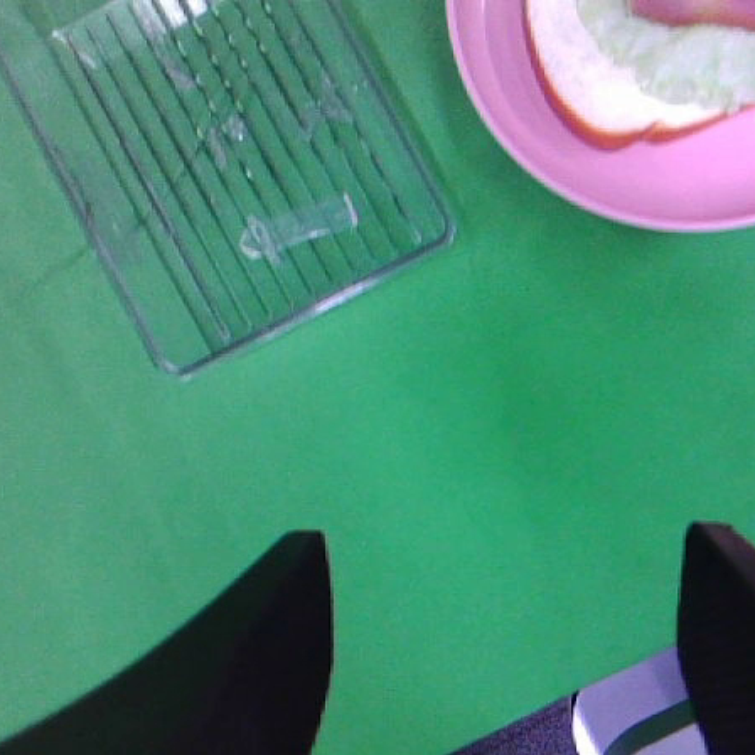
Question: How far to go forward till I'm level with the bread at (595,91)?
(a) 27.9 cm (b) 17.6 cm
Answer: a

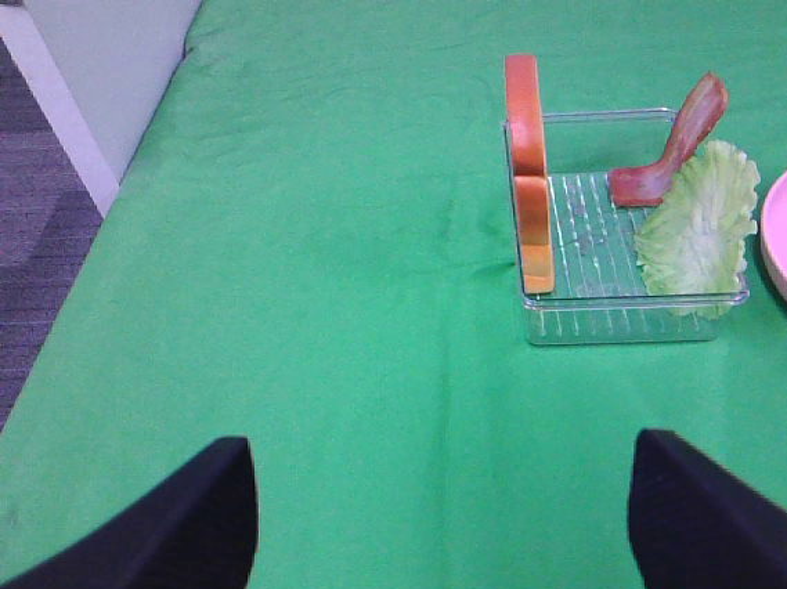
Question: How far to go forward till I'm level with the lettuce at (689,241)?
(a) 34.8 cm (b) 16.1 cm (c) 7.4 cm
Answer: a

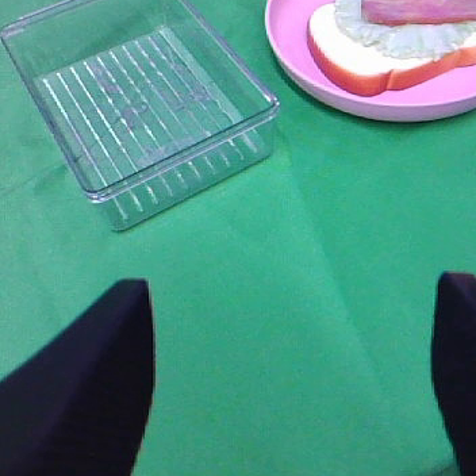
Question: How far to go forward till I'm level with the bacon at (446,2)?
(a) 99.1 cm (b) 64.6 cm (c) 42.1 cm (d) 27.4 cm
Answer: c

